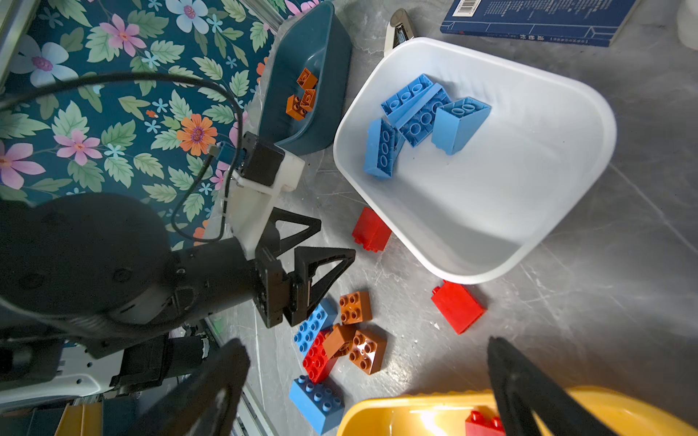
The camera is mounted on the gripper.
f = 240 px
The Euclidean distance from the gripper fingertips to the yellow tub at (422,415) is 20.0cm.
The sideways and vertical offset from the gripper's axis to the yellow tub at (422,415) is 5.6cm right and 18.2cm down.
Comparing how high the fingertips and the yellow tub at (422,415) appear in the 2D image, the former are higher.
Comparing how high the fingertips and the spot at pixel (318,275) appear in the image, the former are lower.
